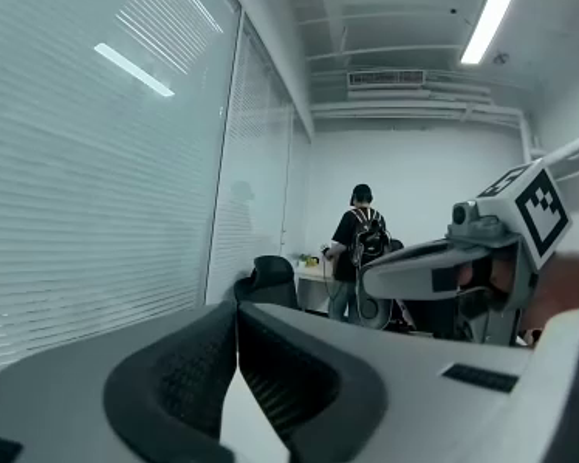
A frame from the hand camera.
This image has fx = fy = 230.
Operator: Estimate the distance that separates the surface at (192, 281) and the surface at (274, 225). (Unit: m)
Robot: 0.89 m
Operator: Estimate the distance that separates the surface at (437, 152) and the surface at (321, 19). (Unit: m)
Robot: 2.01 m
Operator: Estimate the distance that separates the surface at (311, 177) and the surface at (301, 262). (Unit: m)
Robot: 1.04 m
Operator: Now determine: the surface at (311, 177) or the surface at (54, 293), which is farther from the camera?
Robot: the surface at (311, 177)
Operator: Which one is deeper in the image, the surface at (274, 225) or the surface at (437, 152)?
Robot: the surface at (437, 152)
